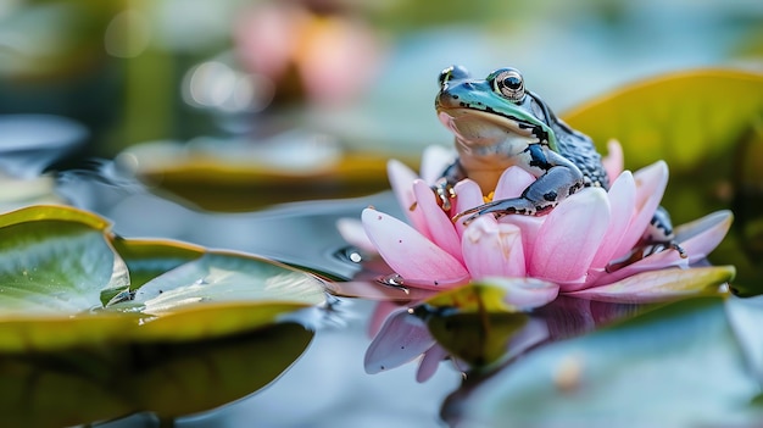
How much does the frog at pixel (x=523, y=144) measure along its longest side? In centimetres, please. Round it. 8 centimeters.
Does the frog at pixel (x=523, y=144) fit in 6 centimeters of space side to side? Yes.
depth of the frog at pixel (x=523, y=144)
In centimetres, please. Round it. 37 centimeters.
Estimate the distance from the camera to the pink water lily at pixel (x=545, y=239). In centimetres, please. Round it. 35 centimeters.
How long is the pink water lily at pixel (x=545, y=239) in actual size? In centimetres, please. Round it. 10 centimeters.
